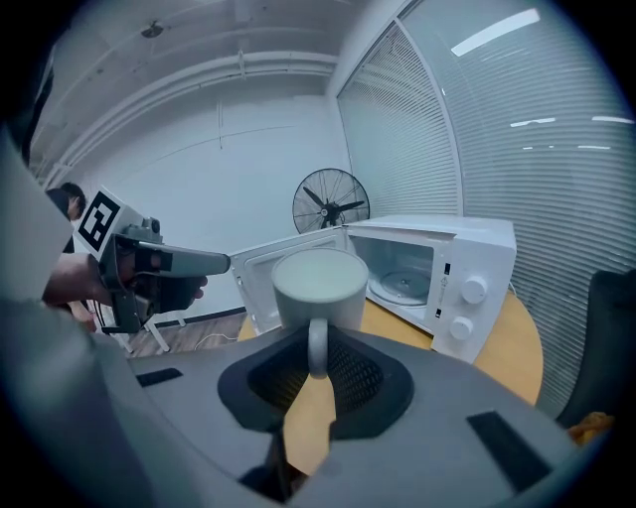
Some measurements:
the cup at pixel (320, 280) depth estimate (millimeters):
115
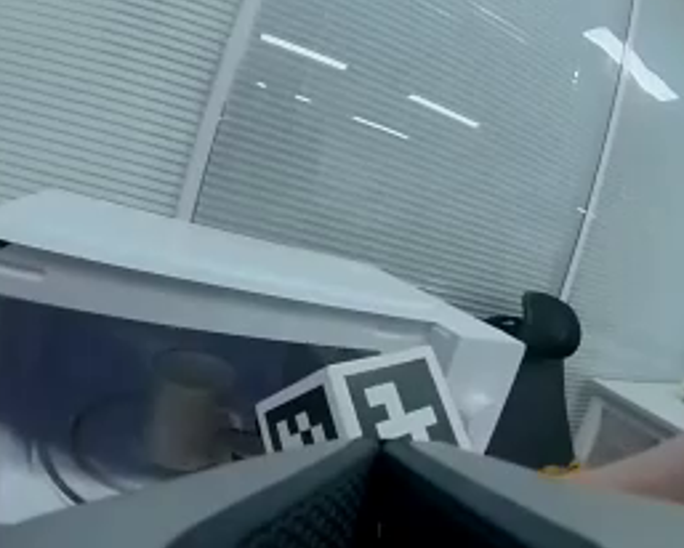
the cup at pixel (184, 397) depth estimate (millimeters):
331
